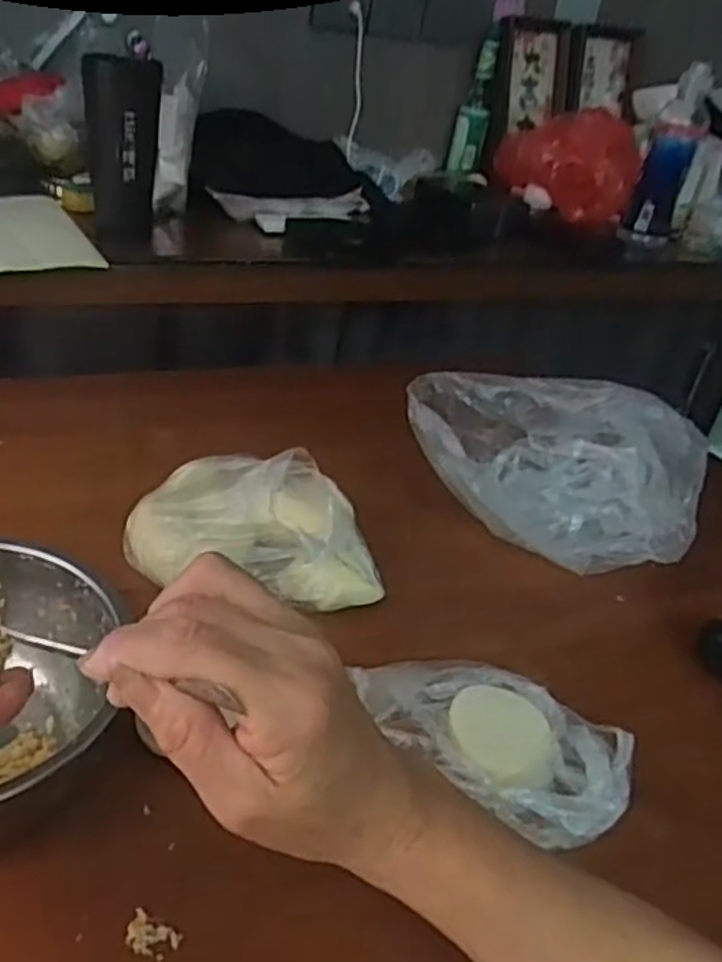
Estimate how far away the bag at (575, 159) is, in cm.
120.5
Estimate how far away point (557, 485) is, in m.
0.60
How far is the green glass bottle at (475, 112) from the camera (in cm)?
126.5
